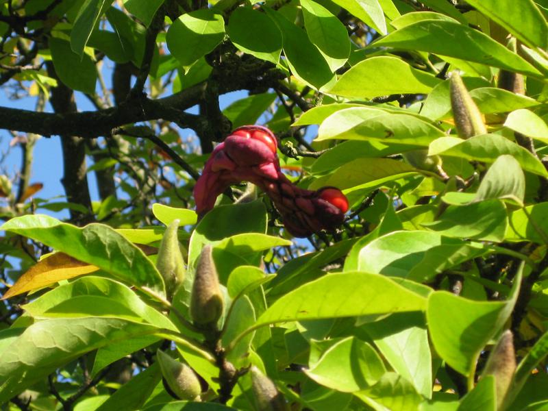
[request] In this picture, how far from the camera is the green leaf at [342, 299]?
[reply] 57.3 cm
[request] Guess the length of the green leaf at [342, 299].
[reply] 8.5 cm
